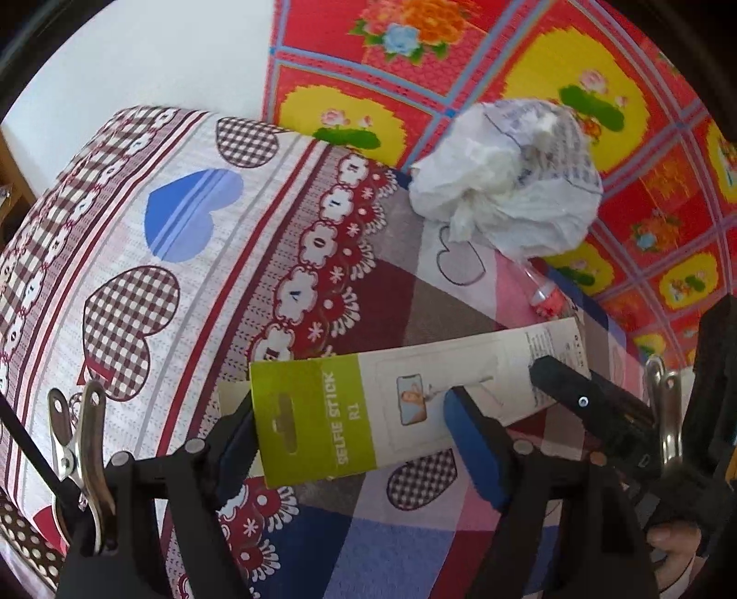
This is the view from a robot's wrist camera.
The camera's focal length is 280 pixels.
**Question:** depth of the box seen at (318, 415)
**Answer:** 10.2cm.

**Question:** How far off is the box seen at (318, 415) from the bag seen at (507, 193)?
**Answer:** 18.4cm.

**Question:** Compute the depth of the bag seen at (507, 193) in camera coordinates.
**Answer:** 16.7cm.

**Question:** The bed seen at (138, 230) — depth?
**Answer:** 14.6cm.

